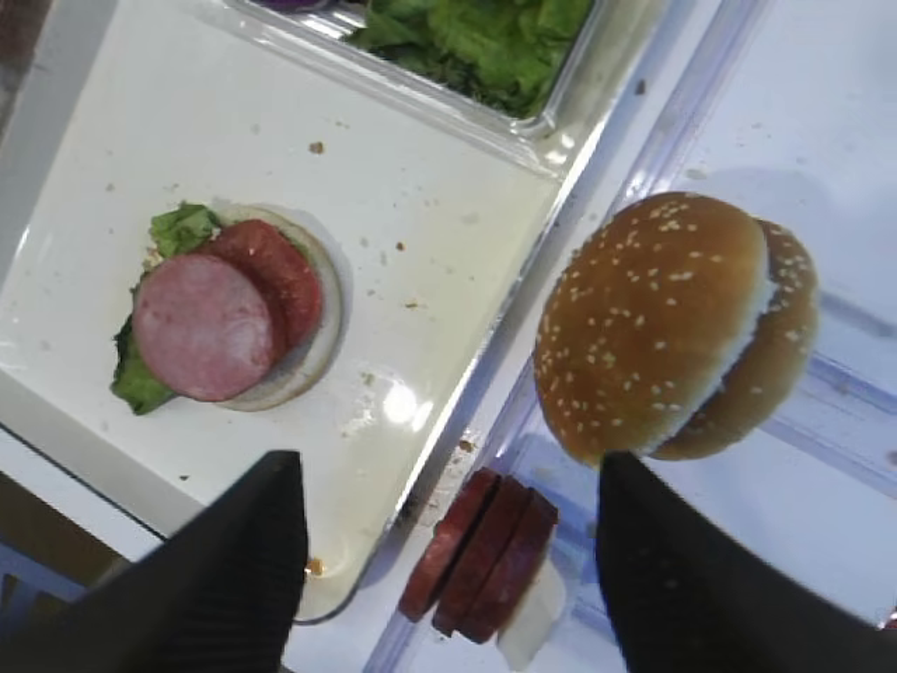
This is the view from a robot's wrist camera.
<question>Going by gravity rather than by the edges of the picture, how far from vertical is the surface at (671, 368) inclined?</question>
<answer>around 82 degrees</answer>
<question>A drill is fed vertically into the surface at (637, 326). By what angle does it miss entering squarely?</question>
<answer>around 40 degrees</answer>
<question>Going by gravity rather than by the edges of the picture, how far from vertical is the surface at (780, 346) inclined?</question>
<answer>around 77 degrees</answer>
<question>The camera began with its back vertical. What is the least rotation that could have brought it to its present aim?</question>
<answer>around 75 degrees</answer>
